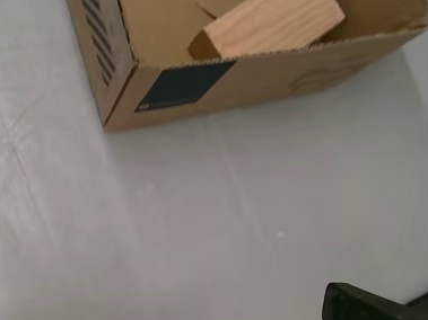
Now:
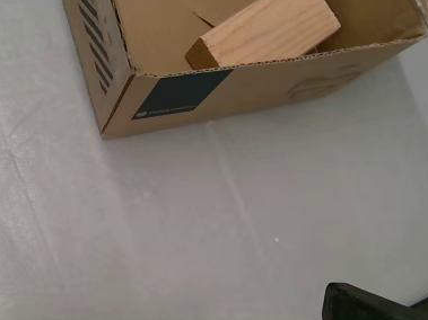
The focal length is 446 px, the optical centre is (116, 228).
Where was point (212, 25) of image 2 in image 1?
[215, 16]
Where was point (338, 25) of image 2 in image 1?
[342, 16]
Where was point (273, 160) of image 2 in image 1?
[277, 153]
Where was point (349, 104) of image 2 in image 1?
[353, 96]
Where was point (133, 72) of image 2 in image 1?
[136, 64]
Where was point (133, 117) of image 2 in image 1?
[136, 110]
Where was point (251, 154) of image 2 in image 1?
[254, 147]
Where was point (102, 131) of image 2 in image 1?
[104, 123]
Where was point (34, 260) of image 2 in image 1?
[36, 254]
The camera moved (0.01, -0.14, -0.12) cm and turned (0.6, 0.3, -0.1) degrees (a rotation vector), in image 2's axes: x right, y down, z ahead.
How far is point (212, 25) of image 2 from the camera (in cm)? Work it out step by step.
Match in image 1: (215, 16)
Lens distortion: small
With the camera's turn undone = (215, 16) rotated by (-0.6, -0.3, 0.1) degrees = (212, 22)
Shift in y = 22 − 25 = -3 px, too small to triangulate
Depth by eye ≈ 39.9 cm
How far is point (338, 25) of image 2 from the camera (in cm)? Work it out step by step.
Match in image 1: (342, 16)
Lens distortion: small
With the camera's turn undone = (342, 16) rotated by (-0.6, -0.3, 0.1) degrees = (338, 23)
Shift in y = 23 − 25 = -2 px, too small to triangulate
Depth by eye ≈ 38.2 cm
